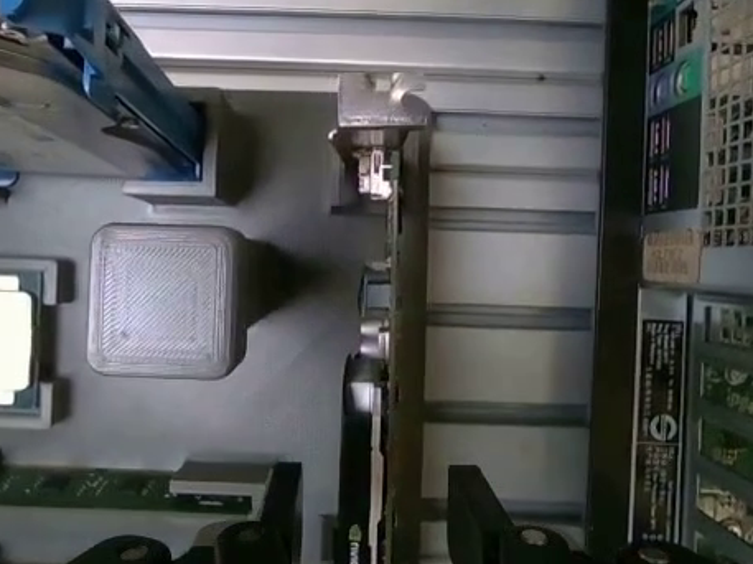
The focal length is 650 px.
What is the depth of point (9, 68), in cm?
12.3
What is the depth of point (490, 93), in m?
0.263
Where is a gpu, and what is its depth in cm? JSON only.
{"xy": [384, 330], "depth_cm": 18.1}
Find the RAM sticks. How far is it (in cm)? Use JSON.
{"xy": [51, 484], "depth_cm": 24.0}
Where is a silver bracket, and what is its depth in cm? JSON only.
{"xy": [381, 132], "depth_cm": 14.6}
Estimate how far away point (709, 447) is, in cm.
22.1
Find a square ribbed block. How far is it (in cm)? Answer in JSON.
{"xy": [167, 300], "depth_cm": 11.7}
